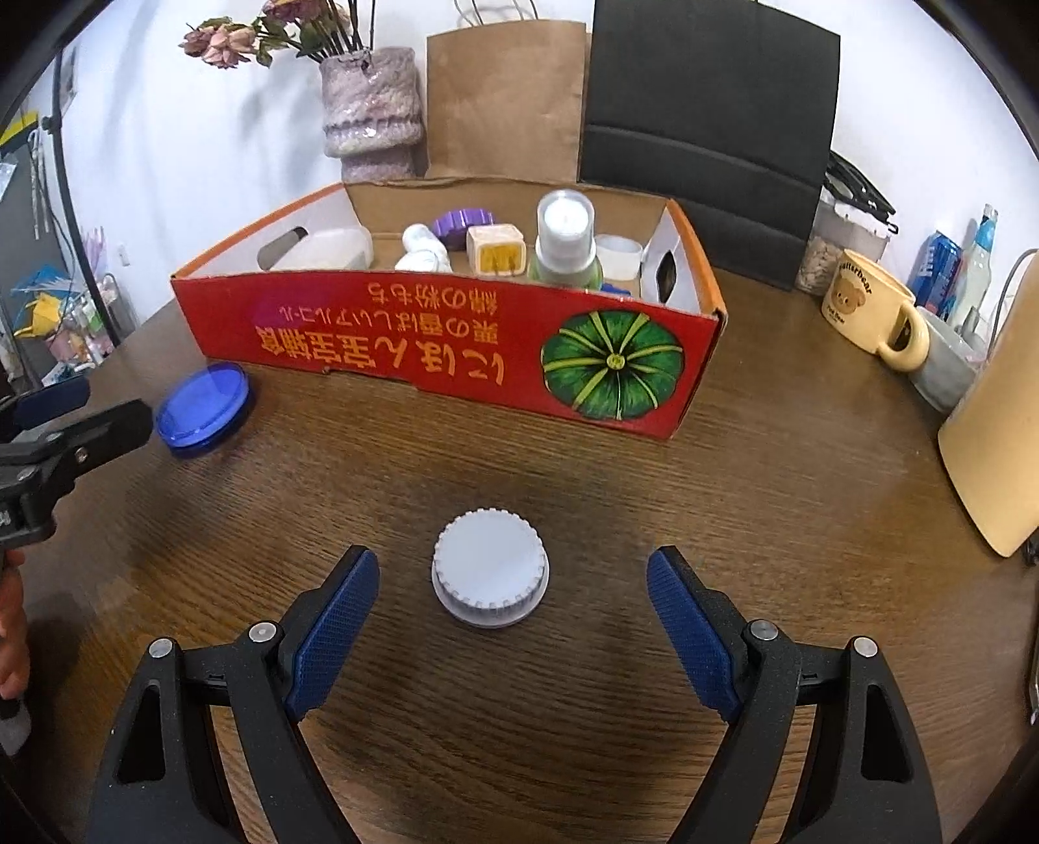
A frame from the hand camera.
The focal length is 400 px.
If the blue lid is tapped gently on its left side as the camera sees it, so it shifts a bit, are the white ribbed cap seen at <490, 567> and the blue lid closer together or further apart afterwards?
A: closer together B: further apart
Answer:
A
A sideways reach starts at the white ribbed cap seen at <490, 567> and ends at the blue lid. Which image direction is that, left or right?
A: left B: right
Answer:
A
If this picture were rotated 90 degrees clockwise, which of the white ribbed cap seen at <490, 567> or the blue lid would be further left?
A: the white ribbed cap B: the blue lid
Answer:
A
